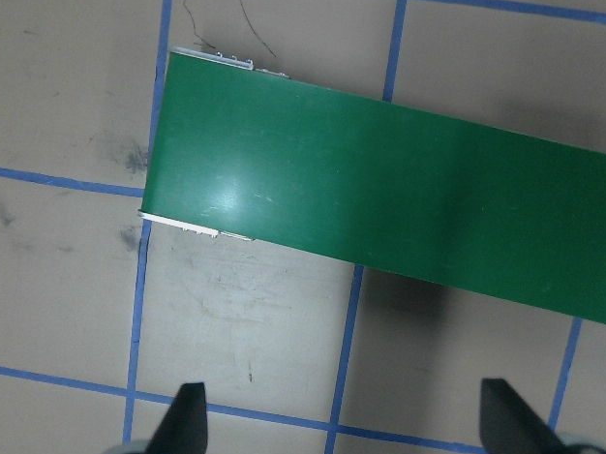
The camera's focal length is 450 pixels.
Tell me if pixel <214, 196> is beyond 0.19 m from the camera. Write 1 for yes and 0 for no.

1

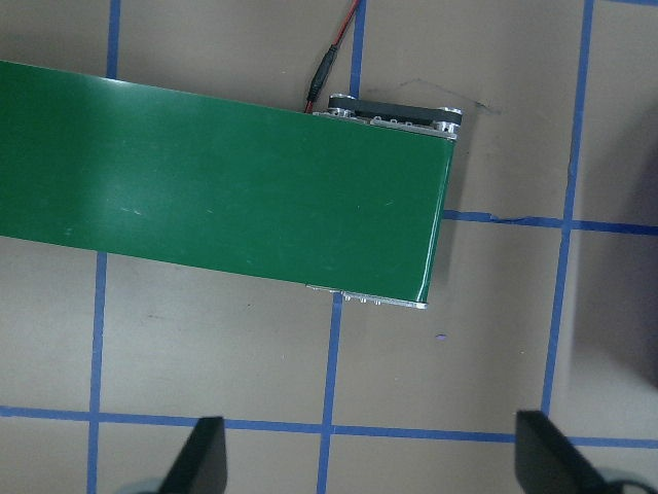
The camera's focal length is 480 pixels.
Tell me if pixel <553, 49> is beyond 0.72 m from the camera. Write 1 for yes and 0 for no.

0

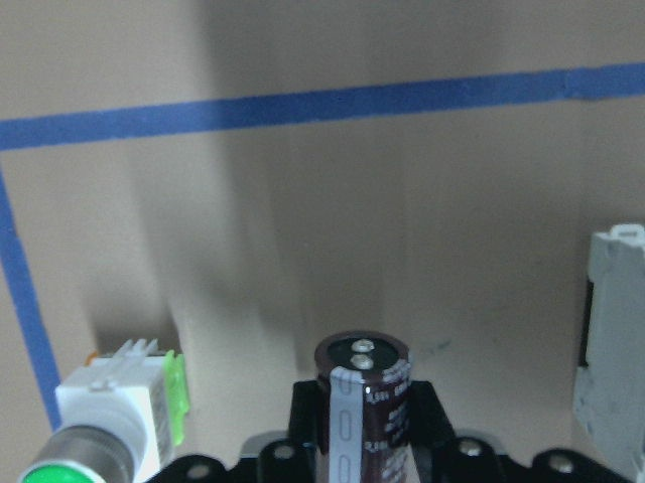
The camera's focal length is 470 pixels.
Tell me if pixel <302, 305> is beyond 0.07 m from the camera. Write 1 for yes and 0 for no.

1

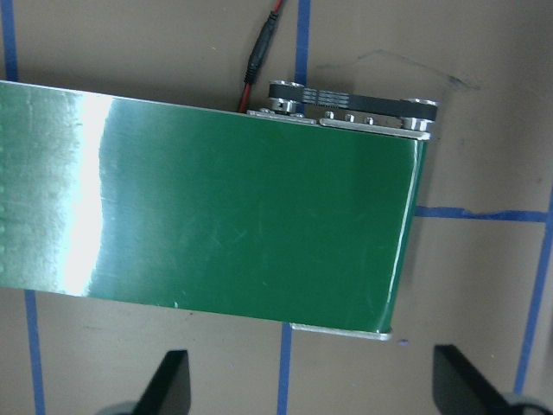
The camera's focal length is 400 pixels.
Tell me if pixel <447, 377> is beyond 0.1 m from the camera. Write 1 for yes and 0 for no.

1

